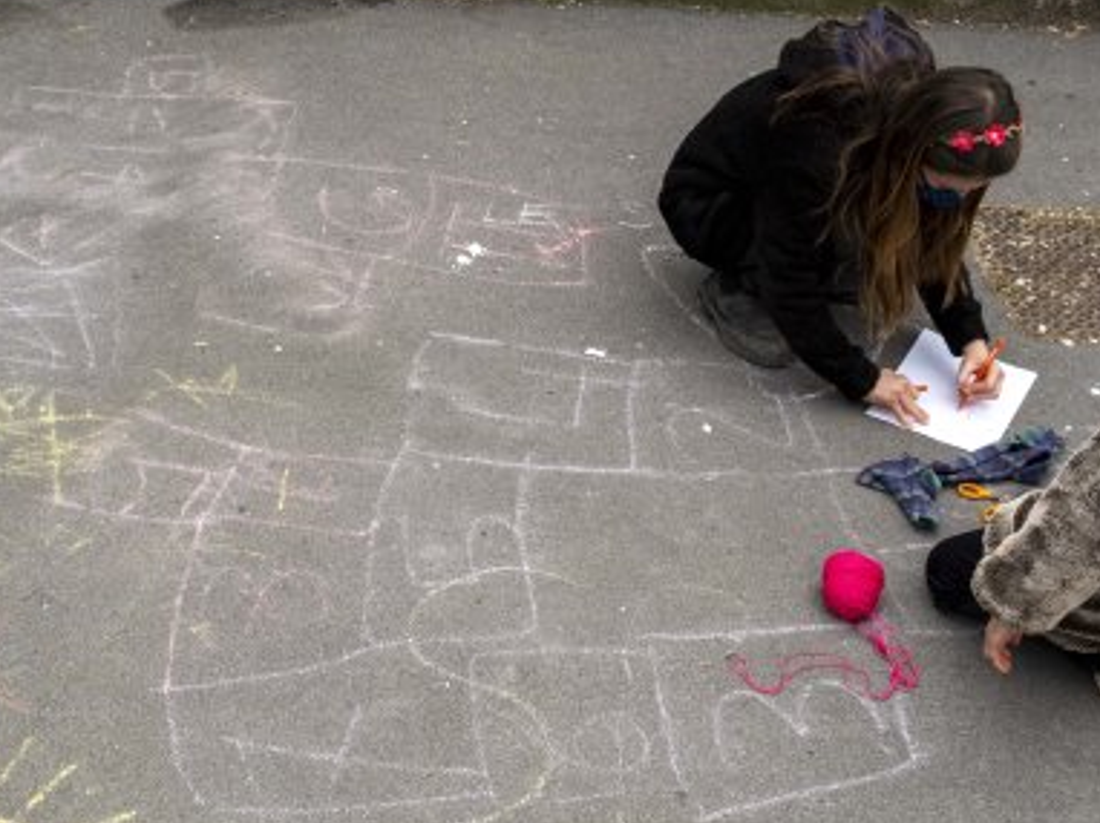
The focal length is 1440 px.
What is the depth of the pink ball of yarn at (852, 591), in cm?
328.3
